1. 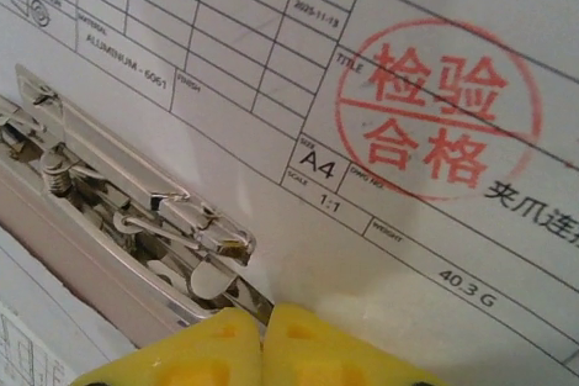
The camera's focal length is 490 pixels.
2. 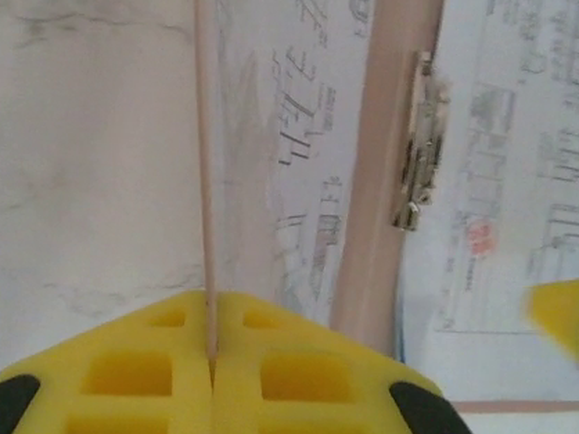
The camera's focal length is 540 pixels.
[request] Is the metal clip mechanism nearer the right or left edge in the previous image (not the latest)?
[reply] Left
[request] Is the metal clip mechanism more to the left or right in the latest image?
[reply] Right
